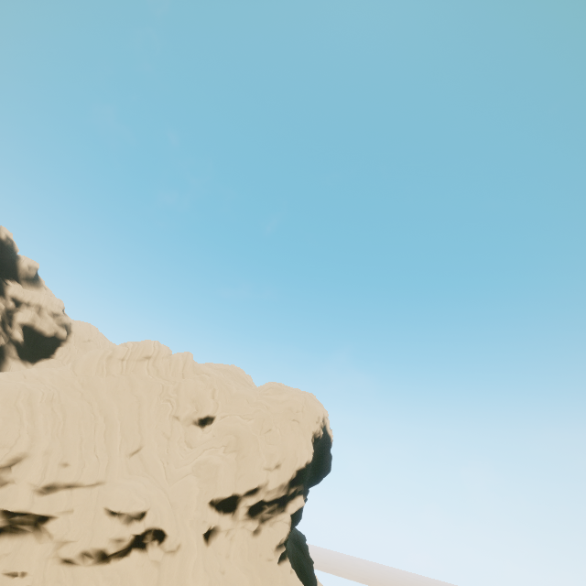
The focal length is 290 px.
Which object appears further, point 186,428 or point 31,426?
point 186,428

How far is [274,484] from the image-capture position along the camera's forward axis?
1150 inches

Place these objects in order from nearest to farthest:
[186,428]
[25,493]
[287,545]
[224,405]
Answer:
[25,493] → [186,428] → [224,405] → [287,545]

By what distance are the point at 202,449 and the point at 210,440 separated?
1449mm

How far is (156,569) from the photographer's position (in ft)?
75.9

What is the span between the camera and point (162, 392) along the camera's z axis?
36.4 meters

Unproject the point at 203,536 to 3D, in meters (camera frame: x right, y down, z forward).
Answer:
(-7.76, 21.12, 25.45)

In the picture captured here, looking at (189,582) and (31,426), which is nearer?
(189,582)

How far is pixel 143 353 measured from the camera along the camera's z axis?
41.3m

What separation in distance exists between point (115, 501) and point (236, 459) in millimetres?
10447

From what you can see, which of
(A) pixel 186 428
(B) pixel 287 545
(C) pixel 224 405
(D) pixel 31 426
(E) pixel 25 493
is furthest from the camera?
(B) pixel 287 545

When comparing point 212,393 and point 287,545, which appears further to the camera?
point 287,545

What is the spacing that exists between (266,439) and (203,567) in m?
11.4

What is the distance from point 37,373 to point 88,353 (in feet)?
17.9

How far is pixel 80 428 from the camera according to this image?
91.2ft

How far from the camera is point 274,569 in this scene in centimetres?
2644

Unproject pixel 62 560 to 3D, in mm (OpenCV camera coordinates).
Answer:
(-17352, 20181, 22078)

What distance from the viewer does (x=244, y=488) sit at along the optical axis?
92.2 ft

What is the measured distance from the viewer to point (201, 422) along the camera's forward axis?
1390 inches

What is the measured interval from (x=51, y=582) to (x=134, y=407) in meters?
14.6

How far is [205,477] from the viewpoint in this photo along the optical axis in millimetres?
27766

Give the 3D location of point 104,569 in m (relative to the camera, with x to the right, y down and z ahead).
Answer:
(-14.39, 21.18, 22.41)

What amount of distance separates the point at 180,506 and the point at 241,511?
18.4 feet
